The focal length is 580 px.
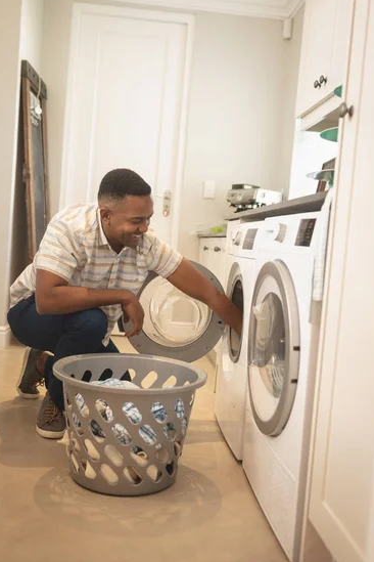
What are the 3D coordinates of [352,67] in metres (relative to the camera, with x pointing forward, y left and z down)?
(1.24, -0.35, -0.46)

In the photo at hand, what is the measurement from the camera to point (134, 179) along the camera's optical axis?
73.2 inches

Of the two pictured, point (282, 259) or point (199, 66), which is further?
point (199, 66)

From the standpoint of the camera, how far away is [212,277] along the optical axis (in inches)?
86.8

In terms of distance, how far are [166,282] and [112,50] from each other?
2.41m

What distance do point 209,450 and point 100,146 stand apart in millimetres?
2685

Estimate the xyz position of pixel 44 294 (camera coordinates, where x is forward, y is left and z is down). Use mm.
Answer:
(1832, 454, 42)

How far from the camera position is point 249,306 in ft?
6.14

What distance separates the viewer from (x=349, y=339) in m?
1.12

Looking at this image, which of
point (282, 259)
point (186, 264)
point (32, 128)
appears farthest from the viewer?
point (32, 128)

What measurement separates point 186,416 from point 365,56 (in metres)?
1.08

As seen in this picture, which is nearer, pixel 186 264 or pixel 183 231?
pixel 186 264

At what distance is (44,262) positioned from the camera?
185 cm

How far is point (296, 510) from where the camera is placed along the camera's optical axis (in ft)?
4.38

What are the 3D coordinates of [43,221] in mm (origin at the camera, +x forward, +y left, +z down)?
(3918, 977, -403)

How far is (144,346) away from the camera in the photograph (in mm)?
2211

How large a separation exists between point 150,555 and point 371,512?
591 millimetres

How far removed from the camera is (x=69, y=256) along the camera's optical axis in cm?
188

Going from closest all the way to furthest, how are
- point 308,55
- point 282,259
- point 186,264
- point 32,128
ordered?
point 282,259
point 186,264
point 308,55
point 32,128

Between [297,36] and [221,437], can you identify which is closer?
[221,437]

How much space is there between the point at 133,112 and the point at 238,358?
262cm

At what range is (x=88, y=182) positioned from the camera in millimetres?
4138

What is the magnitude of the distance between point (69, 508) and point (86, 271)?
30.7 inches
